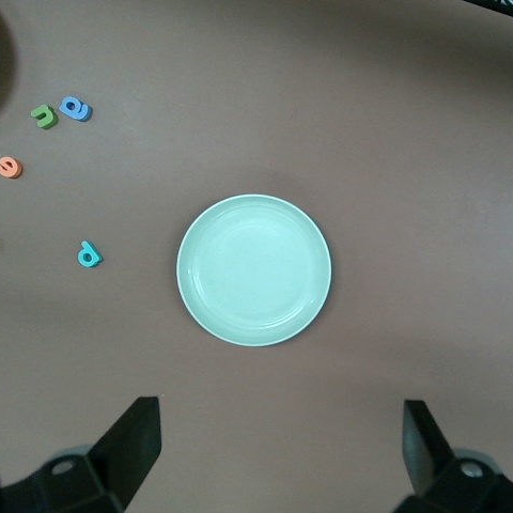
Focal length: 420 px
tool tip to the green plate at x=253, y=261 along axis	394 millimetres.
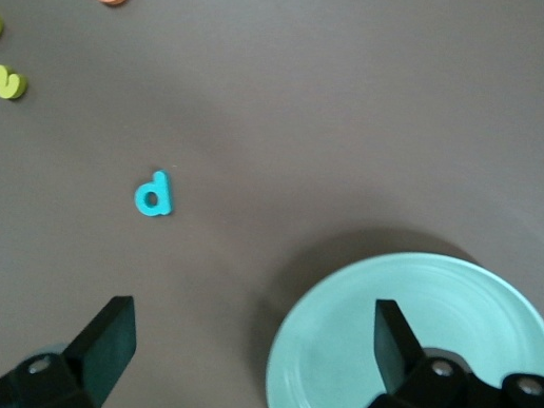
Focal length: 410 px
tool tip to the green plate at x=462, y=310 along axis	117 millimetres.
